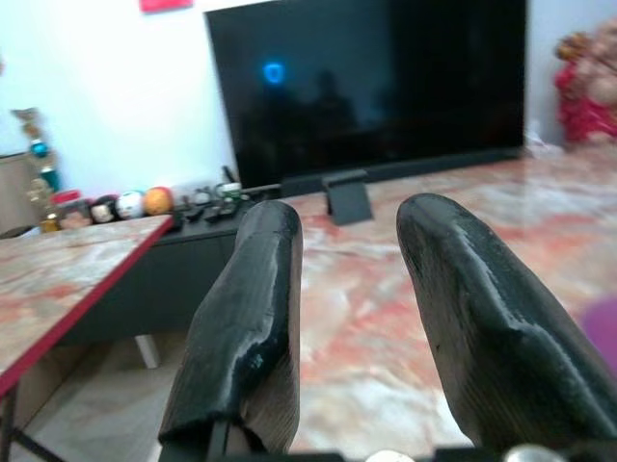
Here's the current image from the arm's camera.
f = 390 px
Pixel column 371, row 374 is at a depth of 11.7 inches.
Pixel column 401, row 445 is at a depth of 9.3 inches.
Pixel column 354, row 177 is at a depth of 25.1 inches.
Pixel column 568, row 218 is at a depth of 20.1 inches.
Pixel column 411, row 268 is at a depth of 3.9 inches.
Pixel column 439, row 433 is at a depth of 9.4 inches.
